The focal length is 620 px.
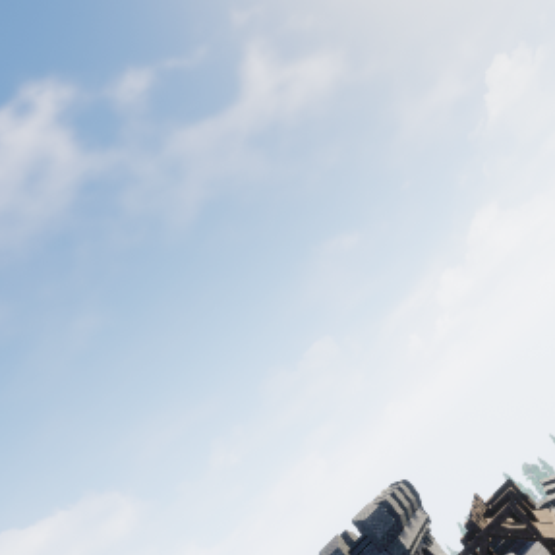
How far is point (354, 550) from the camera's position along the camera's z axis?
35.8m

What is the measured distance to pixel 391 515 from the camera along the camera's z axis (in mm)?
37443

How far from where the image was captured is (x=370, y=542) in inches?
1396

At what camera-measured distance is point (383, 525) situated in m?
35.3

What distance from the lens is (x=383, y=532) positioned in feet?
115

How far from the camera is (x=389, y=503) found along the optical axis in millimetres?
37590
